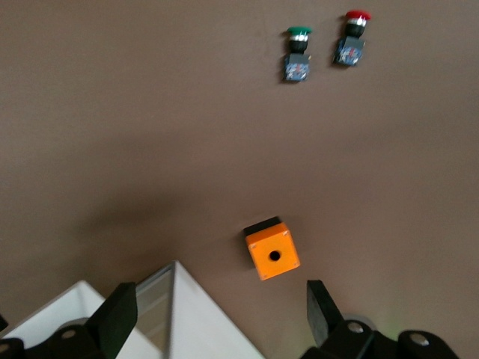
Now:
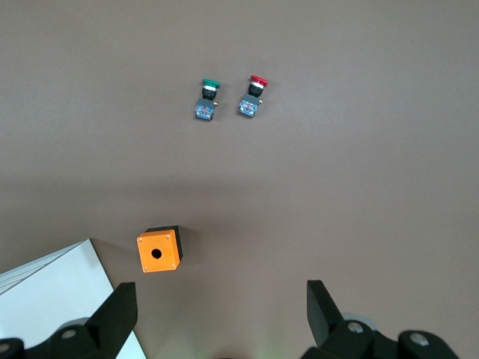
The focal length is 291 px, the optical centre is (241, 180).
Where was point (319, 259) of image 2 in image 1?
[433, 209]
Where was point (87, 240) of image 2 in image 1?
[176, 263]
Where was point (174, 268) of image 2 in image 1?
[297, 265]
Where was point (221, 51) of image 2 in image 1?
out of view
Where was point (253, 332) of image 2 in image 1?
[371, 300]
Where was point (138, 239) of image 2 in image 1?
[251, 246]
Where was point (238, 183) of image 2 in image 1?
[341, 150]
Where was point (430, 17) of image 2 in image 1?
out of view
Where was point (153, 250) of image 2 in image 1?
[271, 253]
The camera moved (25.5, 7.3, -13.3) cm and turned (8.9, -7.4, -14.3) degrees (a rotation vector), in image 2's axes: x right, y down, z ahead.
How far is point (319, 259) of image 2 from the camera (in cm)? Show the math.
Match in image 1: (433, 209)
Lens distortion: small
Corrected for the turn = (433, 209) rotated by (-8.9, 7.4, 14.3) degrees = (481, 320)
Disparity in x = 481 − 319 = 162 px
Pixels from centre = 481 − 241 = 240 px
Depth = (focal length × move right − pixels from centre × move ahead) / disparity = (291 × 25.5 − 240 × (-13.3)) / 162 = (7420.5 − (-3192)) / 162 = 10612.5 / 162 = 65.5 cm
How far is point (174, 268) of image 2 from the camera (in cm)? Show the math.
Match in image 1: (297, 265)
Lens distortion: small
Corrected for the turn = (297, 265) rotated by (-8.9, 7.4, 14.3) degrees = (311, 338)
Disparity in x = 311 − 174 = 137 px
Pixels from centre = 311 − 241 = 70 px
Depth = (focal length × move right − pixels from centre × move ahead) / disparity = (291 × 25.5 − 70 × (-13.3)) / 137 = (7420.5 − (-931)) / 137 = 8351.5 / 137 = 61.0 cm
